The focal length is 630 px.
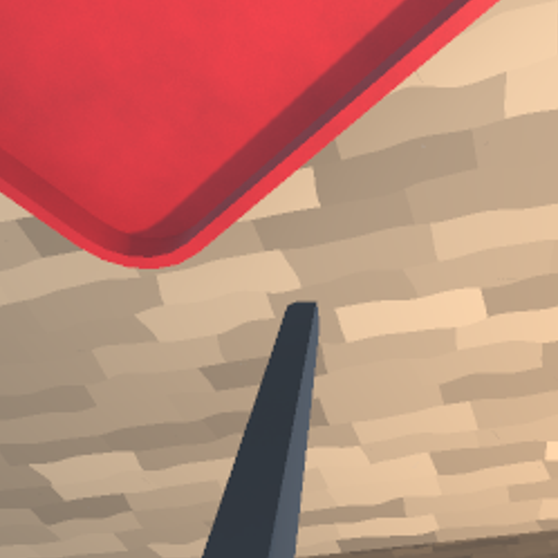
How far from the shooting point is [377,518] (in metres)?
0.417

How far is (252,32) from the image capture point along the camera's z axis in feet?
0.744

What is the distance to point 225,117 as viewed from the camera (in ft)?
0.820

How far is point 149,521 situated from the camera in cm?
45.1

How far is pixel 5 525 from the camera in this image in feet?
1.562

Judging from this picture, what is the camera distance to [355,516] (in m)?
0.419

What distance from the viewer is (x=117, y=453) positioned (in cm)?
40.7

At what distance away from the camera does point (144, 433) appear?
39.1cm
